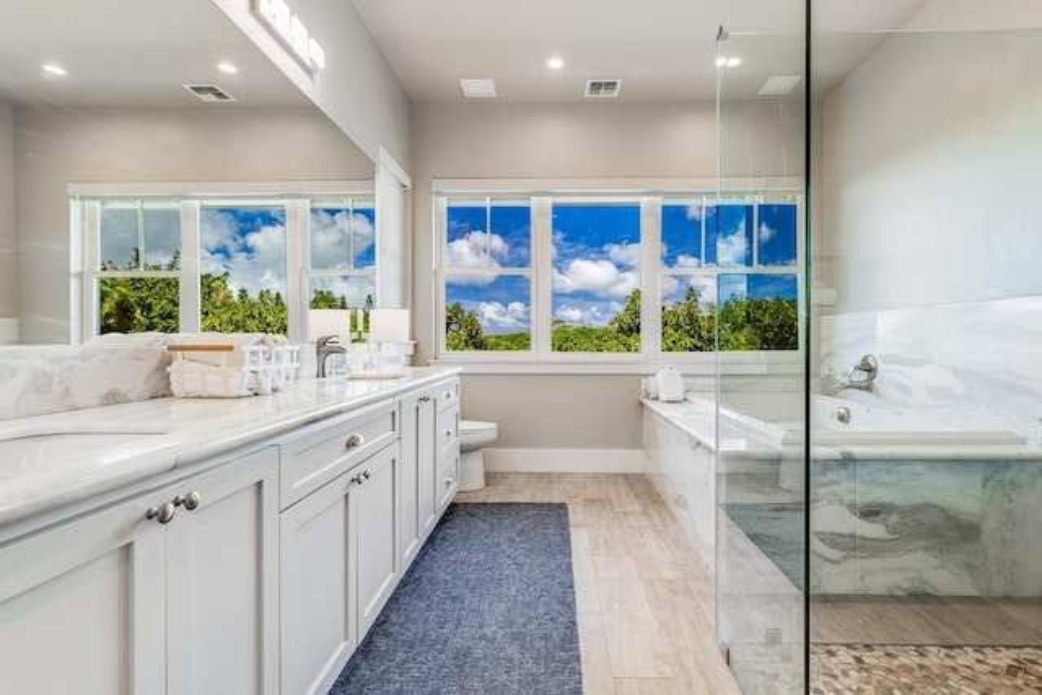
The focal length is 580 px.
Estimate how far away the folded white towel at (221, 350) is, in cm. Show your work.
Endpoints: (169, 345), (259, 347)
Real span ≈ 26.1 cm
Apparent span = √((259 - 169)² + (347 - 345)²) = 90 px
Depth = focal length × real span / apparent span = 580 × 26.1 / 90 = 168.2 cm
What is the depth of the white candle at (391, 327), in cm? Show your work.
Endpoints: (369, 325), (410, 325)
Real span ≈ 22.0 cm
Apparent span = 410 - 369 = 41 px
Depth = focal length × real span / apparent span = 580 × 22.0 / 41 = 311.2 cm
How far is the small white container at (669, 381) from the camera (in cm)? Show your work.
Endpoints: (669, 365), (669, 402)
Real span ≈ 26.6 cm
Apparent span = 402 - 365 = 37 px
Depth = focal length × real span / apparent span = 580 × 26.6 / 37 = 417.0 cm
